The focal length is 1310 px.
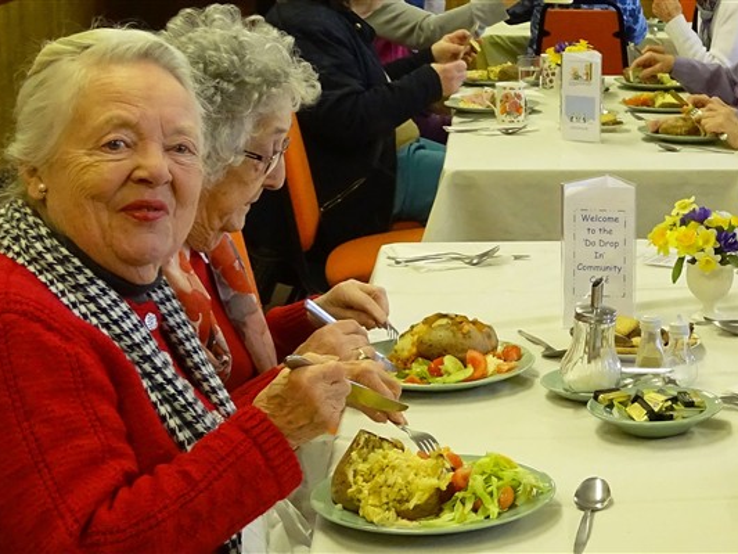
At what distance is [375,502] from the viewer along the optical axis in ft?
4.53

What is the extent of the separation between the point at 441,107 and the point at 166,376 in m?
4.10

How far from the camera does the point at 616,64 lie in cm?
571

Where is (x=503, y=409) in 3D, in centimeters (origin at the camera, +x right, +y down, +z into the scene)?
(18, 18, 174)

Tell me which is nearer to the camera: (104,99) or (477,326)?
(104,99)

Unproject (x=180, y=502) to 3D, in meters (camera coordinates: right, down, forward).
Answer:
(-0.19, 0.22, 1.30)

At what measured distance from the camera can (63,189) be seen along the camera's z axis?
1451 millimetres

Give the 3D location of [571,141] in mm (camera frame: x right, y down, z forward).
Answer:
(540, -361, 3488)

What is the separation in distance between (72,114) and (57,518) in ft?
1.51

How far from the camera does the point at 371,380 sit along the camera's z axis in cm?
163

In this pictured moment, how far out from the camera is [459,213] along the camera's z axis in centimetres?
315

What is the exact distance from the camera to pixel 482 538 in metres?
1.36

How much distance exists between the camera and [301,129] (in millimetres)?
3758

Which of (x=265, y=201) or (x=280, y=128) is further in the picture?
(x=265, y=201)

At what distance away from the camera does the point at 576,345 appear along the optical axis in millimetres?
1741

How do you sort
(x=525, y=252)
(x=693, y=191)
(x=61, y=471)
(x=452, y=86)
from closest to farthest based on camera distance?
1. (x=61, y=471)
2. (x=525, y=252)
3. (x=693, y=191)
4. (x=452, y=86)

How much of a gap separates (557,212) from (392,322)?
1058mm

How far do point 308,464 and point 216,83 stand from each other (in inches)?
23.5

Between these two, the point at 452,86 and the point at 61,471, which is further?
the point at 452,86

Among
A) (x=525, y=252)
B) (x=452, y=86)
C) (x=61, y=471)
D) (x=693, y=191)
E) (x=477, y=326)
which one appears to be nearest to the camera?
(x=61, y=471)

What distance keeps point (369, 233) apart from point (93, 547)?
2.63 m

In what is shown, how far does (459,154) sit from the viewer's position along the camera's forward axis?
336cm

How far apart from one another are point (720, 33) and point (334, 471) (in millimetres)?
4030
